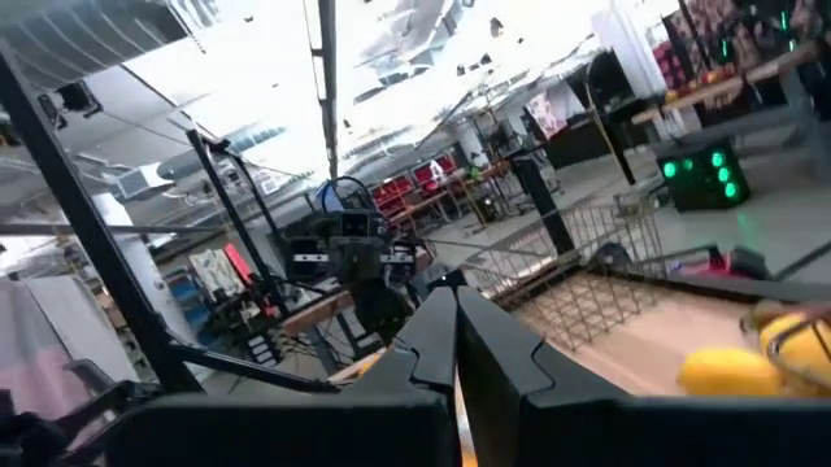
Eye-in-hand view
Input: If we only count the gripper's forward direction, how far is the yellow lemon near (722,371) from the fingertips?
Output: 6.9 in.
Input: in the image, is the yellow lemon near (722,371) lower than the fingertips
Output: Yes.
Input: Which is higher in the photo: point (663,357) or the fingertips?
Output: The fingertips.
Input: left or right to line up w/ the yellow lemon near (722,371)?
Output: Right.
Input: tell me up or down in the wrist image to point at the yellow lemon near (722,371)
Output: Down.
